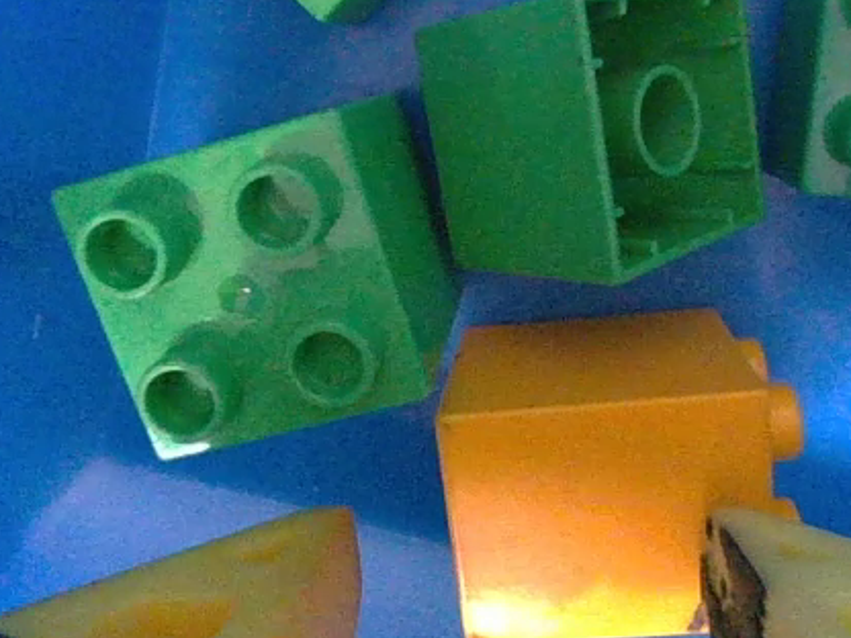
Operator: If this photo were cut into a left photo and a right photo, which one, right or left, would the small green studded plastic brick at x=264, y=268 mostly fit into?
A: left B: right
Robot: A
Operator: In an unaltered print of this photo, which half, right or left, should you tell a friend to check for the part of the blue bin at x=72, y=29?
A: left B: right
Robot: A
